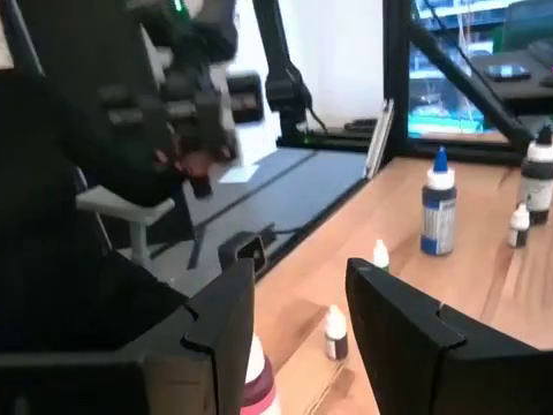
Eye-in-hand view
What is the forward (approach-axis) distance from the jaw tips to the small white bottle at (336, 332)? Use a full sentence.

The approach-axis offset between the TCP and the small white bottle at (336, 332) is 15.4 centimetres.

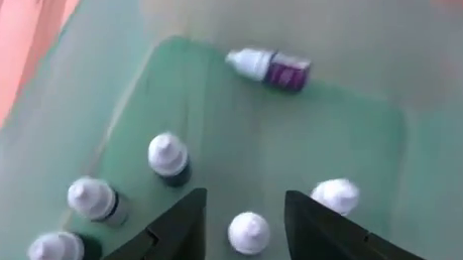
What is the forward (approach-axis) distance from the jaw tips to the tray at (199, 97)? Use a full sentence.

The approach-axis offset between the TCP and the tray at (199, 97) is 9.9 centimetres.

